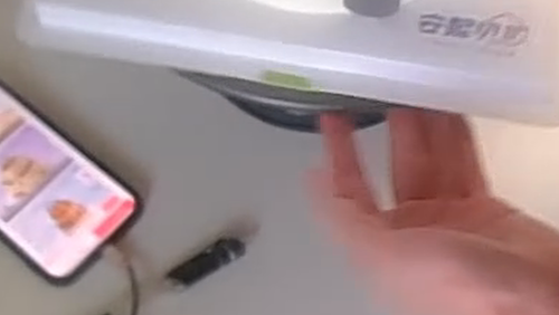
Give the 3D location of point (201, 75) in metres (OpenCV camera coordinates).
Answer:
(-0.039, -0.041, 0.441)

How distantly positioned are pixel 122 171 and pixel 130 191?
0.64 inches

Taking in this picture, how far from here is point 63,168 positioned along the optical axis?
54.5 centimetres

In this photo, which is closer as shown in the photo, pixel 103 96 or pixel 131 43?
pixel 131 43

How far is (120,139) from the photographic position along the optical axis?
0.558 metres

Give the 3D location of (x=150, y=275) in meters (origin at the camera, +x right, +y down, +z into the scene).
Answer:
(-0.076, 0.070, 0.522)

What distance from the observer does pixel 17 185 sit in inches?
21.17

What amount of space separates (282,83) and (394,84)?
0.055 meters

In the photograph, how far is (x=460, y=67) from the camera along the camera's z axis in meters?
0.421

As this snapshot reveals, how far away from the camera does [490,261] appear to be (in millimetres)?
341

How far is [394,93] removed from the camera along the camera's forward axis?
0.429 m

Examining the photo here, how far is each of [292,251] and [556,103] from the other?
19.2 centimetres

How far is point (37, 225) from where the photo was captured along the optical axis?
0.526 m

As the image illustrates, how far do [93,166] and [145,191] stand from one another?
0.117 ft

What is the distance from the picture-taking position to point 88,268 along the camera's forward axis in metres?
0.523

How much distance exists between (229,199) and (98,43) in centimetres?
14.9

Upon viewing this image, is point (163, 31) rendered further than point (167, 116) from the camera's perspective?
No

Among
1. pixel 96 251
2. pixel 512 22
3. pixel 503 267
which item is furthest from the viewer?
pixel 96 251

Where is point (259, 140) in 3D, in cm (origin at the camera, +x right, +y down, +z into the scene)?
(-1.3, -1.1, 56.8)

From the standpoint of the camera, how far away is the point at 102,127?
559mm

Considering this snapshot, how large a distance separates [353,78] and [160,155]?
6.80 inches

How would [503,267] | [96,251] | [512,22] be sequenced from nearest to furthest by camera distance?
1. [503,267]
2. [512,22]
3. [96,251]

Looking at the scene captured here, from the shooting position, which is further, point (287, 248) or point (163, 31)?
point (287, 248)
